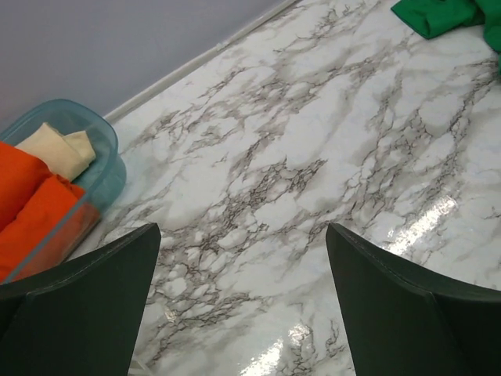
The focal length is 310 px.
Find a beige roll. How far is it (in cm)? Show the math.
Location: (59, 148)
Edges: (37, 130), (89, 165)
Span in pixels = sqrt((89 - 37)**2 + (165 - 130)**2) = 63 px
Physical span ~ 10.0 cm
Depth = focal length * physical span / span in pixels = 310 * 10.0 / 63 = 49.2 cm
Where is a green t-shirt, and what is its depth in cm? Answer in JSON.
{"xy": [434, 16], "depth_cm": 48.5}
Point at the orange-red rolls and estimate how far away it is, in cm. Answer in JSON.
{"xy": [31, 211], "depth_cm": 41.8}
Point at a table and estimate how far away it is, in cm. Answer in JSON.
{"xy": [243, 243], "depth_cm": 39.3}
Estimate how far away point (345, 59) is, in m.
0.510
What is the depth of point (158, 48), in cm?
56.4
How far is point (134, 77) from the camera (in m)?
0.576
